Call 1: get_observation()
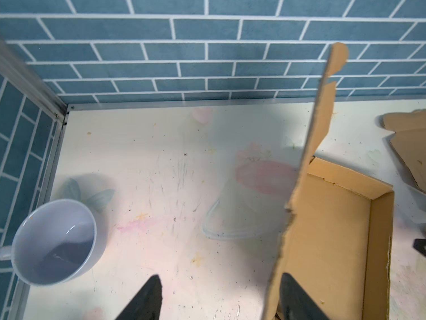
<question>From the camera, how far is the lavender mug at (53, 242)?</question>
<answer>roughly 33.3 cm</answer>
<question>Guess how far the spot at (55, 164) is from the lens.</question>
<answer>roughly 42.3 cm</answer>
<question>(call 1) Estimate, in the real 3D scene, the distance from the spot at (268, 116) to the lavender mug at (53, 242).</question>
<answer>roughly 50.4 cm</answer>
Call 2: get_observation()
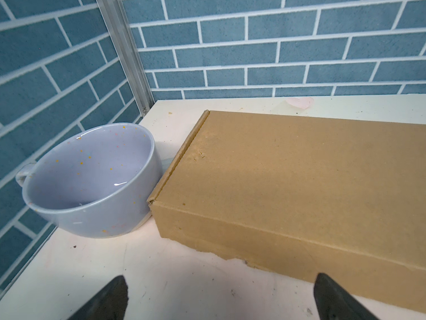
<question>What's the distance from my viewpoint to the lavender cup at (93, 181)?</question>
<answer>roughly 23.3 cm</answer>
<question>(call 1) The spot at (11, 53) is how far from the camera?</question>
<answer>roughly 38.3 cm</answer>
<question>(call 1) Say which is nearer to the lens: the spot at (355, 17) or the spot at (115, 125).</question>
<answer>the spot at (355, 17)</answer>
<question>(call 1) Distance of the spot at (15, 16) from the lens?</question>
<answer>roughly 33.6 cm</answer>
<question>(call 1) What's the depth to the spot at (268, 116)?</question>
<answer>roughly 48.1 cm</answer>
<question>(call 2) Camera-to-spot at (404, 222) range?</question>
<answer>roughly 12.9 cm</answer>
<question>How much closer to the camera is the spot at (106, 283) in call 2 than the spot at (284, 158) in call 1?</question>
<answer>26.1 cm</answer>
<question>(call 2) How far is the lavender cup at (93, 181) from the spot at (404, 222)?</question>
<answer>roughly 30.2 cm</answer>
